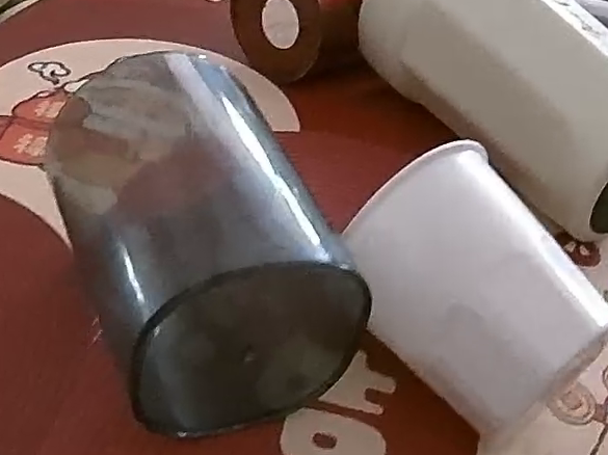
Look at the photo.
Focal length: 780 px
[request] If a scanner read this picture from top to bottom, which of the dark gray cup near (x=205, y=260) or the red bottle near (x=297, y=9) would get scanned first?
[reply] the red bottle
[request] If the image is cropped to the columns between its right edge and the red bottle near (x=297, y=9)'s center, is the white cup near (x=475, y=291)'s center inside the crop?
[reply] yes
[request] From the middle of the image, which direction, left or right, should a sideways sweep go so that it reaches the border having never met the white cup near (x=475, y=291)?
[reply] left
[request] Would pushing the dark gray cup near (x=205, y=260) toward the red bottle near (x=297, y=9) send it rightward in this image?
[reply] yes
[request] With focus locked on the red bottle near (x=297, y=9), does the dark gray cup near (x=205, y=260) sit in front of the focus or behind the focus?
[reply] in front of the focus
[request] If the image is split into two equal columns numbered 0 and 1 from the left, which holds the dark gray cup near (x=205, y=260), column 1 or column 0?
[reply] column 0
